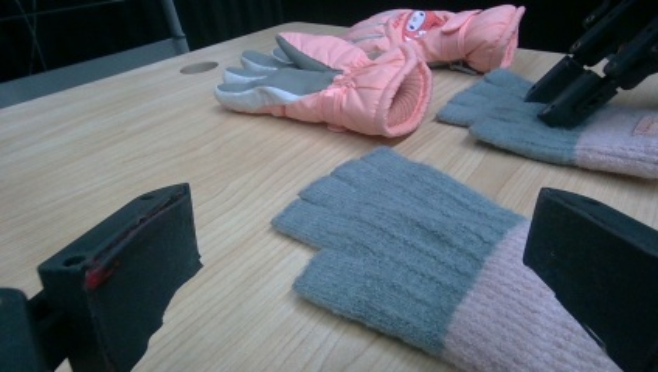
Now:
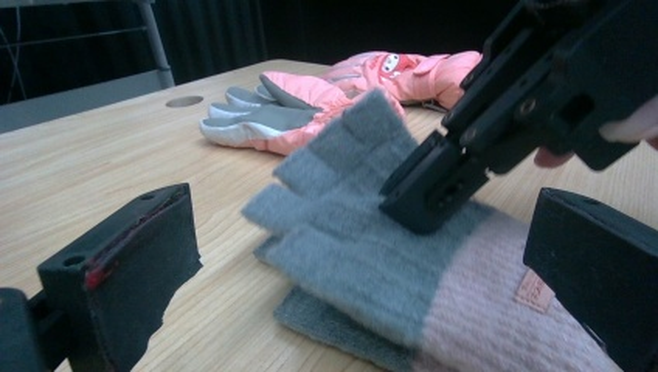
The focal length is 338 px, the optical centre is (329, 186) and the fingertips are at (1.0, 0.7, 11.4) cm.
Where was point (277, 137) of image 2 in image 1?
[295, 102]
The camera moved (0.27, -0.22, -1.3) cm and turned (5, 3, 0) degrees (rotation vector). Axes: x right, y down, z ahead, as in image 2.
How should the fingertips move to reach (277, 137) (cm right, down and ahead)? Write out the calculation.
Match in image 1: (295, 102)
Lens distortion: small
Corrected for the turn = (295, 102) rotated by (-5, -3, 0) degrees = (278, 132)
Disparity in y = 132 - 137 = -5 px, too small to triangulate
Estimated depth ≈ 28.7 cm
Right of the camera = (x - centre x) × depth / focal length = (277 - 329) × 28.7 / 338 = -4.4 cm
Down from the camera = (y - centre y) × depth / focal length = (137 - 186) × 28.7 / 338 = -4.2 cm
From the fingertips = (right, down, depth) - fingertips = (-4.4, -4.2, 28.7) - (1.0, 0.7, 11.4) = (-5.4, -4.9, 17.3) cm
Between the fingers? no
